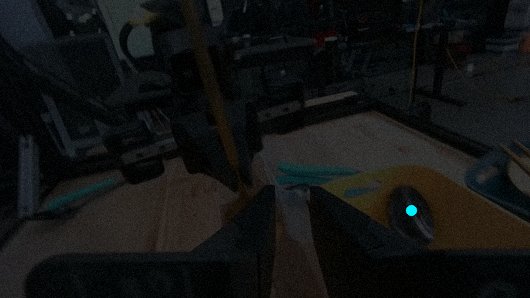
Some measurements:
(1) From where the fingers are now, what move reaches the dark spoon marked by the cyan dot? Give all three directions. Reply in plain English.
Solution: About 13.2 cm to the right, 9.9 cm down and 13.7 cm forward.
